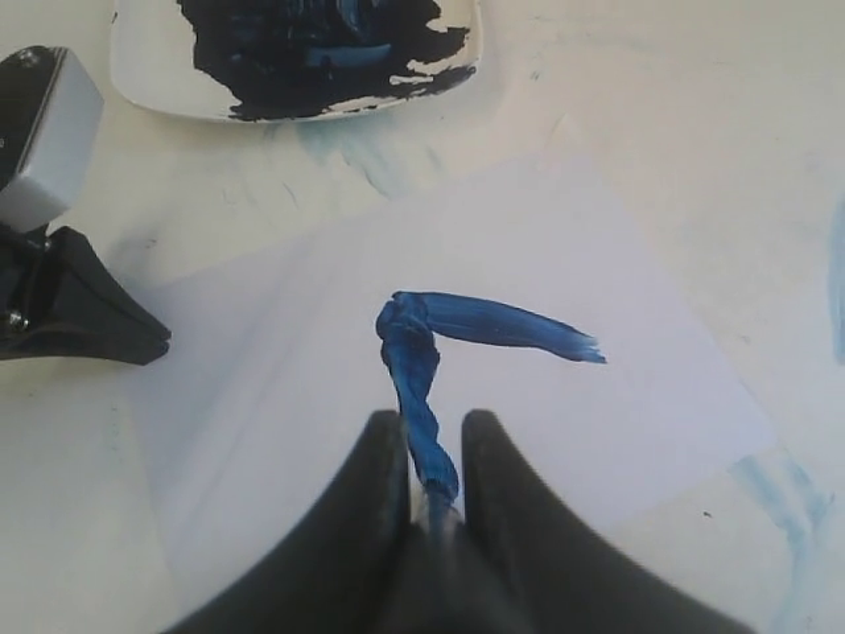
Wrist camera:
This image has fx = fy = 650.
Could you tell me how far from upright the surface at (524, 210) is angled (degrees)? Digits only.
90

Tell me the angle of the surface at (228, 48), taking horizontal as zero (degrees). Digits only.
1

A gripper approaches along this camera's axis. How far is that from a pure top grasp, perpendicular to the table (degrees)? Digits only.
23

